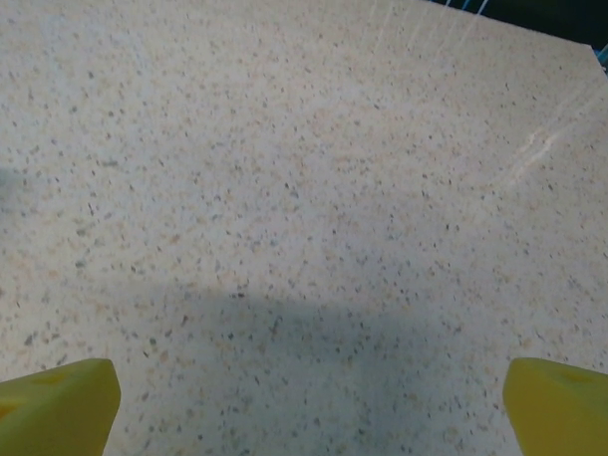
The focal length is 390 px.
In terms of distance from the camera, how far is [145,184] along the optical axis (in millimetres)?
208

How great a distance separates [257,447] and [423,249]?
134 mm

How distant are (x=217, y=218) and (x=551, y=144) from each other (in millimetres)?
266

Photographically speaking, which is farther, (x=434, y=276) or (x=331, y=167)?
(x=331, y=167)

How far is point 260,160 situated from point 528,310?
0.175m

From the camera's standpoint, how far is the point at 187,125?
237mm

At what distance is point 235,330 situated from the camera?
0.176m

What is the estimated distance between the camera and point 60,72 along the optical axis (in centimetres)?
24.0

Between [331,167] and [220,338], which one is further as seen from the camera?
[331,167]

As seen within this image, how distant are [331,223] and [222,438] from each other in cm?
11.9

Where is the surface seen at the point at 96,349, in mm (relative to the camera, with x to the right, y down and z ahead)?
(-86, 51, 160)

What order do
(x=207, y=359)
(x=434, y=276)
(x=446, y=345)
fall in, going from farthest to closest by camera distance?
(x=434, y=276)
(x=446, y=345)
(x=207, y=359)

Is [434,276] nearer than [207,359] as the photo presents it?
No

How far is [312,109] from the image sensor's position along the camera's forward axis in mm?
269

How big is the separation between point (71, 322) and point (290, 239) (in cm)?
10.8

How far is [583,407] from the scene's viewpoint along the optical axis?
68 millimetres

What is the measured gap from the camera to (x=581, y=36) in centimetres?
43.0

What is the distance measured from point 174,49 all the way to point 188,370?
0.723ft

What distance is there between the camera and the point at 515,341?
203 mm

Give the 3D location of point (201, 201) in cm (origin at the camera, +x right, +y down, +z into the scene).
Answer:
(-5.5, -1.4, 21.0)

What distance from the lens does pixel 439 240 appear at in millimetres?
229

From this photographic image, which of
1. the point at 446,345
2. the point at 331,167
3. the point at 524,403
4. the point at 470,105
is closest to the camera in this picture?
the point at 524,403

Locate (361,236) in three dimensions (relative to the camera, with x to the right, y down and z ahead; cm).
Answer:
(3.2, 0.5, 21.9)
